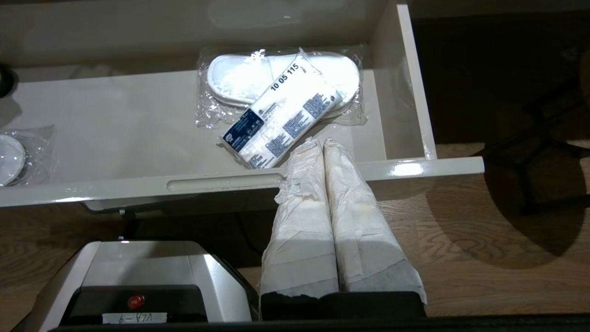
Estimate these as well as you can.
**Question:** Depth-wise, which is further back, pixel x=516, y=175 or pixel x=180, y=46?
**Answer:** My answer is pixel x=516, y=175.

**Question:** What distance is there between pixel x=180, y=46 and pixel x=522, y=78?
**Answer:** 108.7 cm

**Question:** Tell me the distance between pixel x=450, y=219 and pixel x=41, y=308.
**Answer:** Approximately 103.1 cm.

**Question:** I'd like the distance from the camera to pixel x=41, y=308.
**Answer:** Maybe 59.2 cm.

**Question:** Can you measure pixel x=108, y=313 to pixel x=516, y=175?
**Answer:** It's about 116.1 cm.

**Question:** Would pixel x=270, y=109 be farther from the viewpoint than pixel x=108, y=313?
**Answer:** no

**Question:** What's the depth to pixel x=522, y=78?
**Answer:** It's roughly 100.1 cm from the lens.

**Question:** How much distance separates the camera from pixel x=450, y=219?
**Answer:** Roughly 89.7 cm.

